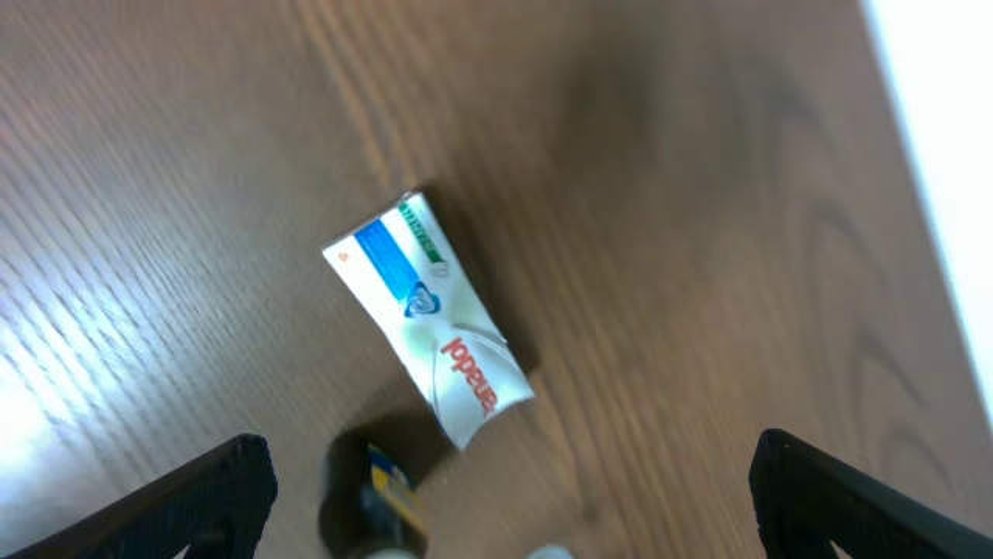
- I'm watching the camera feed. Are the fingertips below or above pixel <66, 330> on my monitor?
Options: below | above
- below
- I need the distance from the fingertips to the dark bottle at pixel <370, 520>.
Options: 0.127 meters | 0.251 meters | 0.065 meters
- 0.127 meters
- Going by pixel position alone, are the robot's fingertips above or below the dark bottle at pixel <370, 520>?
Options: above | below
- above
